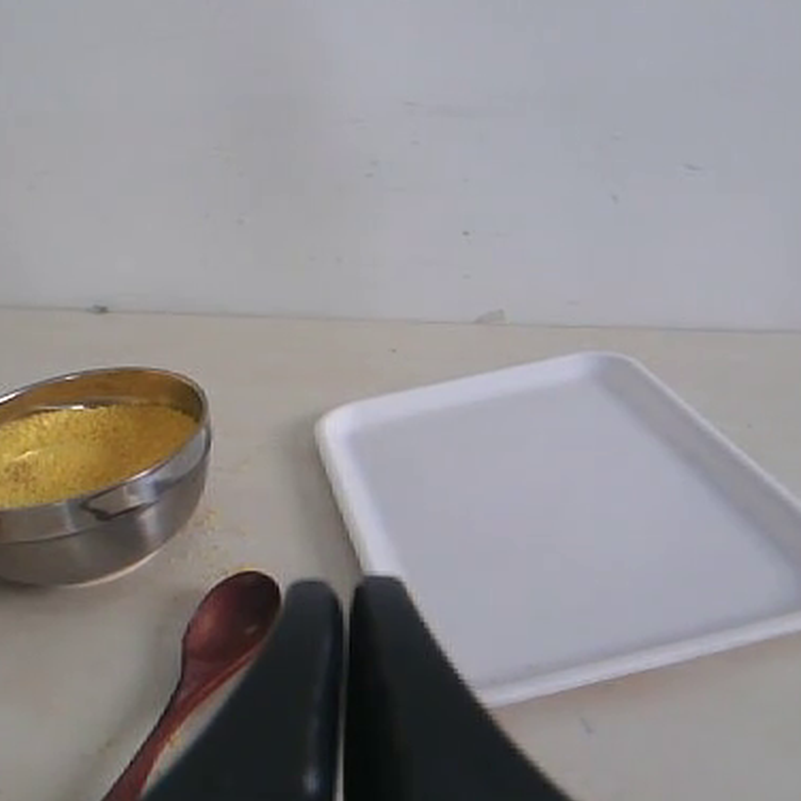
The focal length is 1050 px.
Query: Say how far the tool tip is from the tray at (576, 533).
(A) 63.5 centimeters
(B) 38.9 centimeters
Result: (B) 38.9 centimeters
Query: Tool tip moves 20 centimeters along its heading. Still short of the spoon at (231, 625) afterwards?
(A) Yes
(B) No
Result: (A) Yes
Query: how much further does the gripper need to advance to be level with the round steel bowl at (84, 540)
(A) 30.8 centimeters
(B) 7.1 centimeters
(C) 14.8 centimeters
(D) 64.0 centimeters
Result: (A) 30.8 centimeters
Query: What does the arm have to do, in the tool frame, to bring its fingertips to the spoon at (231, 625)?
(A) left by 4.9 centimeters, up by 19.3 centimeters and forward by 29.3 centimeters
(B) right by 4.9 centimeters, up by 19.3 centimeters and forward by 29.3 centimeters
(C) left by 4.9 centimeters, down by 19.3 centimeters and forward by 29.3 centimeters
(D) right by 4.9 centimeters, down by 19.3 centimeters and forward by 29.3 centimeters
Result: (C) left by 4.9 centimeters, down by 19.3 centimeters and forward by 29.3 centimeters
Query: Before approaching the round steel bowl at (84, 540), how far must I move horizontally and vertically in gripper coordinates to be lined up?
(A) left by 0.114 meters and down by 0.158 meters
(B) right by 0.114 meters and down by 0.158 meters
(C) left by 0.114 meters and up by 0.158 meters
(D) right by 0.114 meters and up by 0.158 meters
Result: (A) left by 0.114 meters and down by 0.158 meters
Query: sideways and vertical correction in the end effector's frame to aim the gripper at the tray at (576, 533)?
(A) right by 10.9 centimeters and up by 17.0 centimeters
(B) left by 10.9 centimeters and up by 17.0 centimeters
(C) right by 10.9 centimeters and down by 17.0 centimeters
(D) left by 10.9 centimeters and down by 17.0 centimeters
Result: (C) right by 10.9 centimeters and down by 17.0 centimeters
